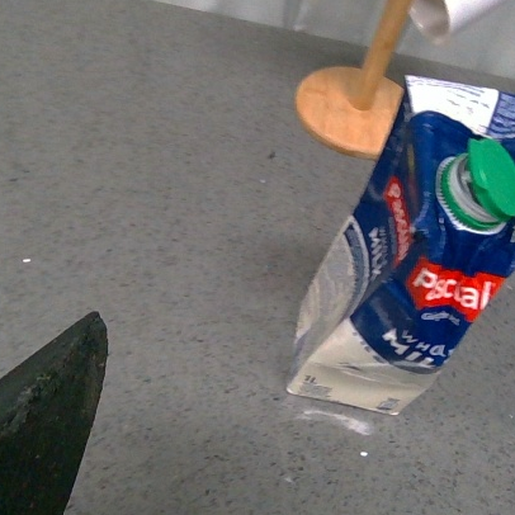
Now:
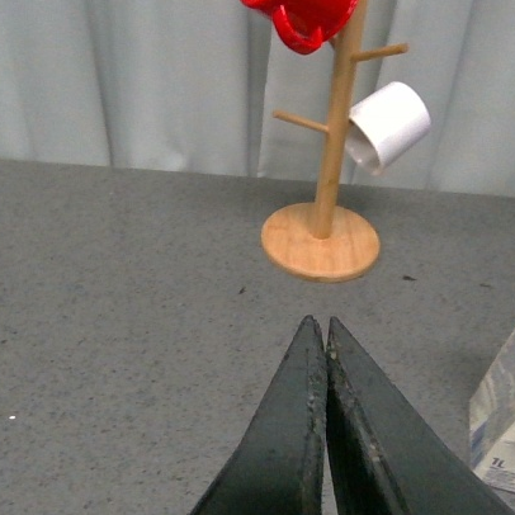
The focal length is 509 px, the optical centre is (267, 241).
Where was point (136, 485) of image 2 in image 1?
[156, 342]
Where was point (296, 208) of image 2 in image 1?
[336, 72]
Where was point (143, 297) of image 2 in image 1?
[166, 149]
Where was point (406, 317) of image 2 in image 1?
hidden
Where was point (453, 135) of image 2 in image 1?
out of view
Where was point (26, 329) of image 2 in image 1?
[38, 169]
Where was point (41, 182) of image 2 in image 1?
[50, 3]
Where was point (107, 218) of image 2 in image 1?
[125, 56]
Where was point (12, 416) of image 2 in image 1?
[26, 259]
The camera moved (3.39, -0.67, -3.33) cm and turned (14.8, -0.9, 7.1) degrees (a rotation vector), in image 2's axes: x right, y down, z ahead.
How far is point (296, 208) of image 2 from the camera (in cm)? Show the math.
In image 1: (336, 72)
Lens distortion: small
Without the rotation = (336, 72) rotated by (-14.8, 0.9, -7.1) degrees = (328, 202)
Disparity in x = 328 − 296 = 32 px
Pixels from centre = 328 − 267 = 61 px
Depth = (focal length × move right − pixels from centre × move ahead) ÷ disparity = (509 × 3.39 − 61 × (-3.33)) ÷ 32 = (1725.51 − (-203.13)) ÷ 32 = 1928.64 ÷ 32 = 60.3 cm
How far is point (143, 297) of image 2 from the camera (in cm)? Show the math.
In image 1: (166, 149)
Lens distortion: small
Without the rotation = (166, 149) rotated by (-14.8, 0.9, -7.1) degrees = (173, 294)
Disparity in x = 173 − 143 = 30 px
Pixels from centre = 173 − 267 = -94 px
Depth = (focal length × move right − pixels from centre × move ahead) ÷ disparity = (509 × 3.39 − (-94) × (-3.33)) ÷ 30 = (1725.51 − 313.02) ÷ 30 = 1412.49 ÷ 30 = 47.1 cm
